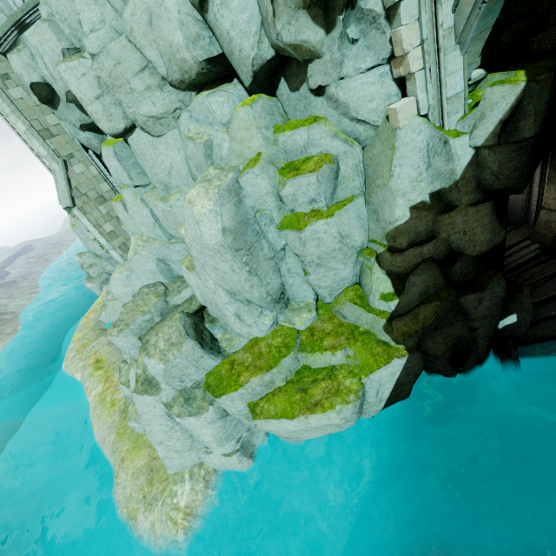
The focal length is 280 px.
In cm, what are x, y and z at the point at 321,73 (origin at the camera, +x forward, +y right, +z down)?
(678, 105, -499)

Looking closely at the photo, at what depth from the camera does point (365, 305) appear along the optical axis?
8641 millimetres

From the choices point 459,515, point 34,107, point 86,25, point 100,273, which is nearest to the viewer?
point 459,515

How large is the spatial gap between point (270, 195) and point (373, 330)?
17.0 feet

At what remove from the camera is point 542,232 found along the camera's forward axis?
9609 millimetres

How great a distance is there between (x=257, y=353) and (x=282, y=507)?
5022 mm

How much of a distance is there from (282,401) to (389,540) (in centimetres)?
435

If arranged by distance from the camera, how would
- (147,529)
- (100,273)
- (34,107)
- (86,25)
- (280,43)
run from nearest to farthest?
(280,43) < (86,25) < (147,529) < (34,107) < (100,273)

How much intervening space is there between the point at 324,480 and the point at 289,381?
350 centimetres

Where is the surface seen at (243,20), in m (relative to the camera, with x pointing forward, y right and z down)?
(6.70, -0.83, -6.21)

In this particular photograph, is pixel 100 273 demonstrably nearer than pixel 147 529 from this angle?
No

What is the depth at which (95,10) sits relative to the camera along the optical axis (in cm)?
802

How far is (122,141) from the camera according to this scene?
11836 millimetres

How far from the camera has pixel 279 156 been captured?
8367 millimetres

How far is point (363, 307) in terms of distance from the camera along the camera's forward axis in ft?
28.3

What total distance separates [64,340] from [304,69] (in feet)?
95.1

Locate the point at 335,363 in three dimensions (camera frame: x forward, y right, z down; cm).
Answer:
(867, 180, 267)

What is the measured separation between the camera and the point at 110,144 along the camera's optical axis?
1166cm

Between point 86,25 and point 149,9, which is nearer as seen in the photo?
point 149,9

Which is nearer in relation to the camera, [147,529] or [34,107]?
[147,529]

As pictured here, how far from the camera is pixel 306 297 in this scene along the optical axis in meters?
9.97

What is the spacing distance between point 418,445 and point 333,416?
11.1 ft

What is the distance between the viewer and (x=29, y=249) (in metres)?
59.2
